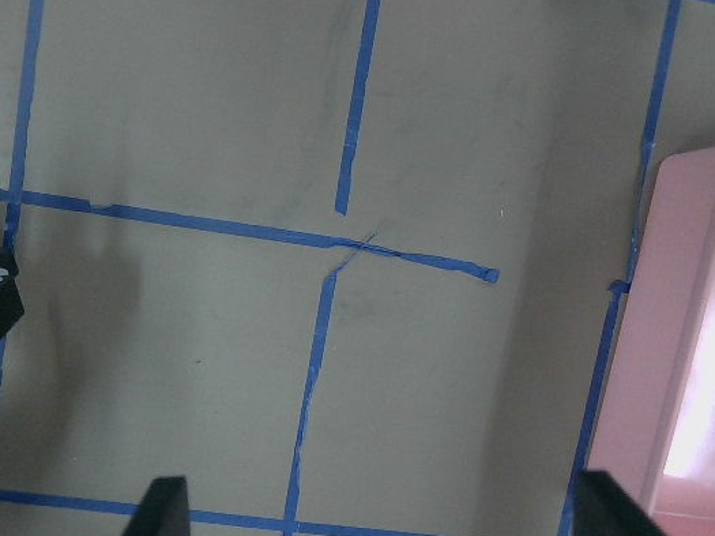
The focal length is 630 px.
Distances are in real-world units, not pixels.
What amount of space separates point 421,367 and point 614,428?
159mm

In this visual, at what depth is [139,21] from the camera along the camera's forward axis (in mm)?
450

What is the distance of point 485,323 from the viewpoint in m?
0.516

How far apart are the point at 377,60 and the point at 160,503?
0.407 m

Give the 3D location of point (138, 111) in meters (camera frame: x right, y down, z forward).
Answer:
(-0.162, -0.116, 0.458)

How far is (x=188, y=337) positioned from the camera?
0.486 meters

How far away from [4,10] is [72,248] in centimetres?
17.6

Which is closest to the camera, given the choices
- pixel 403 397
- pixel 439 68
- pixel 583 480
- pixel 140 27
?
pixel 583 480

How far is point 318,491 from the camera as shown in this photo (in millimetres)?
516

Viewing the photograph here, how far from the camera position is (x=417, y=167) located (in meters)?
0.491

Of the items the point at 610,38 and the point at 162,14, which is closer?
the point at 162,14

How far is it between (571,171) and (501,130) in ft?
0.215

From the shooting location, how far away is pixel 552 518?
547mm

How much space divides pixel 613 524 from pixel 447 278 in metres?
0.382

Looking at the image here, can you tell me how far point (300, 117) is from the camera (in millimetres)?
475

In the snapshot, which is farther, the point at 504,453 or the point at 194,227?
the point at 504,453

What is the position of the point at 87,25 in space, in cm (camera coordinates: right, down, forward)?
(-19.5, -17.5, 44.6)

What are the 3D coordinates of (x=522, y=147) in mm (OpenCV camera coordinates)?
(129, -94, 500)

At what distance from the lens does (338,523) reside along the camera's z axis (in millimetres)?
522

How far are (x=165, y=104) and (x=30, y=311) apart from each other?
0.613 feet

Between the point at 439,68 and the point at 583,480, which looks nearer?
the point at 583,480

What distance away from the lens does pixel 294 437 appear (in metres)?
0.508

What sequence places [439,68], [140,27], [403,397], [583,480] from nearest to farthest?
[583,480] → [140,27] → [439,68] → [403,397]
